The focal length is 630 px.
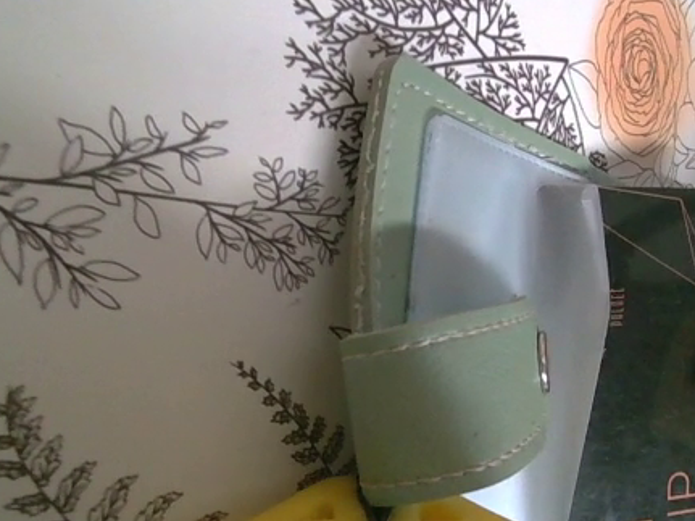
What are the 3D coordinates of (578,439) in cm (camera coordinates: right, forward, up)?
(4.5, 12.0, -3.5)

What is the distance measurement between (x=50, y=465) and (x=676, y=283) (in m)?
0.118

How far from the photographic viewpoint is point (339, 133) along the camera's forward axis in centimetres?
9.4

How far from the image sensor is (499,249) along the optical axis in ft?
0.354

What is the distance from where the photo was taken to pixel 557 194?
0.381 ft

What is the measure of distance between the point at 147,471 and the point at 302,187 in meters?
0.044

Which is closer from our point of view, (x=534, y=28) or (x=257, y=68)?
(x=257, y=68)

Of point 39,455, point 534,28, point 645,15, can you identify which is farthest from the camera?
point 645,15

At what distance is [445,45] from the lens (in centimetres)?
10.5

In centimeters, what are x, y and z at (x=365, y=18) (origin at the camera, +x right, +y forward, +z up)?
(0.3, 9.5, 3.6)

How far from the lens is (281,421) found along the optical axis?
0.302 feet

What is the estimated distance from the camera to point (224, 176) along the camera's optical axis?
84 millimetres

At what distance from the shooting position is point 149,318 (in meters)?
0.079

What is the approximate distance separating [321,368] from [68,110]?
4.9 centimetres

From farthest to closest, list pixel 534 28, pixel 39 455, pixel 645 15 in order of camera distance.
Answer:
pixel 645 15 > pixel 534 28 > pixel 39 455

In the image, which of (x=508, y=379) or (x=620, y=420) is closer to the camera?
(x=508, y=379)

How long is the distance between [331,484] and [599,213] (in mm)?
72

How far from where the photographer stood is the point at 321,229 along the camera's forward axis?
9.3 cm

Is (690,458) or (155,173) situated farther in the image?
(690,458)

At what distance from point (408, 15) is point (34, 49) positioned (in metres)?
0.055

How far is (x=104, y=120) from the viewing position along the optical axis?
74 mm

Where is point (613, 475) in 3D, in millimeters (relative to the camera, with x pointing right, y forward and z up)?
(54, 123, -43)

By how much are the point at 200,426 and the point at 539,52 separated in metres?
0.090
